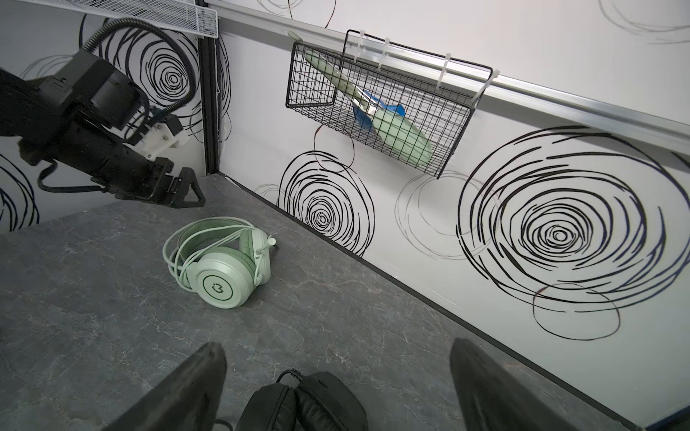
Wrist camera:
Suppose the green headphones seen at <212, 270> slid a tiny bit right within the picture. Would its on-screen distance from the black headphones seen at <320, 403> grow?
no
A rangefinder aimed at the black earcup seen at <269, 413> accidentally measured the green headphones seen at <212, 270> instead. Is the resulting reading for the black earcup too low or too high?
too high
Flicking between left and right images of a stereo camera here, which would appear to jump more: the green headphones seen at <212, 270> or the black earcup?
the black earcup
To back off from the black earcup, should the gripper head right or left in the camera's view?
right
